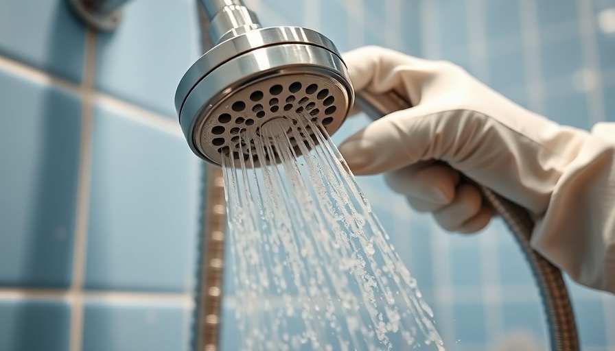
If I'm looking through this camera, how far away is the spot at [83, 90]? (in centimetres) about 58.2 centimetres
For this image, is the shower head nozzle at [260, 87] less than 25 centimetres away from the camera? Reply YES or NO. NO
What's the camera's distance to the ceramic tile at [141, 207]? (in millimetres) about 609 millimetres
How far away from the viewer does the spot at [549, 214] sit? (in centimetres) about 56.2 centimetres
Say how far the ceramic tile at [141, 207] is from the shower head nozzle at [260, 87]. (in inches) about 8.3 inches
